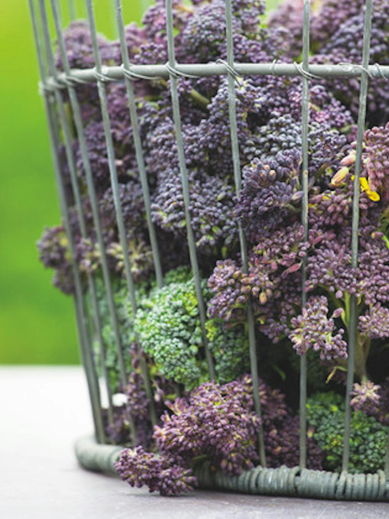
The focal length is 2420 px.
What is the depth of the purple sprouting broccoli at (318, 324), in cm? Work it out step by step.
Opposite edges: (322, 296), (322, 360)
Real size ≈ 3.0 cm
Apparent size = 360 − 296 = 64 px
Distance from the camera = focal length × real size ÷ apparent size = 2420 × 3.0 ÷ 64 = 113.4 cm
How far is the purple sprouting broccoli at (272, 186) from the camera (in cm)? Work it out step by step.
Opposite edges: (267, 157), (267, 233)
Real size ≈ 3.6 cm
Apparent size = 233 − 157 = 76 px
Distance from the camera = focal length × real size ÷ apparent size = 2420 × 3.6 ÷ 76 = 114.6 cm
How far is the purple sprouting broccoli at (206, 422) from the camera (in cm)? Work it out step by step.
Opposite edges: (155, 427), (259, 427)
Real size ≈ 5.0 cm
Apparent size = 259 − 155 = 104 px
Distance from the camera = focal length × real size ÷ apparent size = 2420 × 5.0 ÷ 104 = 116.3 cm
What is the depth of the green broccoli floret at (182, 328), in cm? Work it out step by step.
Opposite edges: (152, 293), (232, 380)
Real size ≈ 5.7 cm
Apparent size = √((232 − 152)² + (380 − 293)²) = 118 px
Distance from the camera = focal length × real size ÷ apparent size = 2420 × 5.7 ÷ 118 = 116.9 cm
